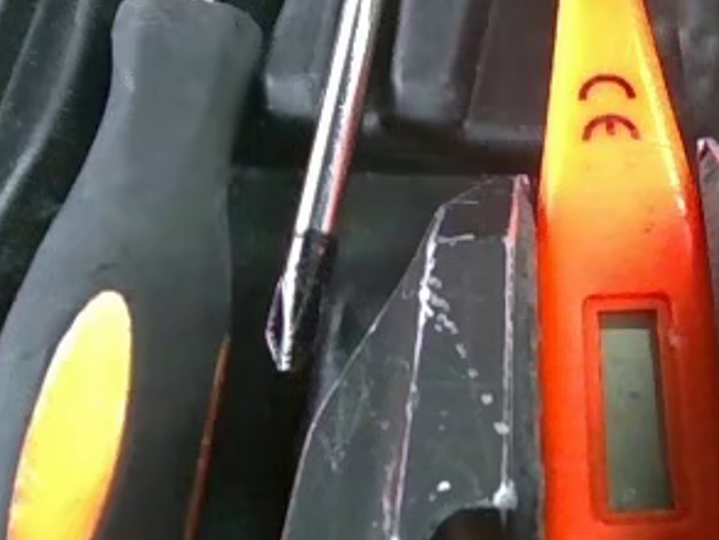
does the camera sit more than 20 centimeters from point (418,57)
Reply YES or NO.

NO

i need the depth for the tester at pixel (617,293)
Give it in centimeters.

approximately 8.5 centimeters

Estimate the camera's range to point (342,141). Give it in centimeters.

approximately 10.8 centimeters

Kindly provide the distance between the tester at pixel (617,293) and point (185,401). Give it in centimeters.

approximately 4.3 centimeters

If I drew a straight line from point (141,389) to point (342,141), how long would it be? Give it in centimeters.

approximately 3.3 centimeters

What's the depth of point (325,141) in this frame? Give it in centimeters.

approximately 10.8 centimeters

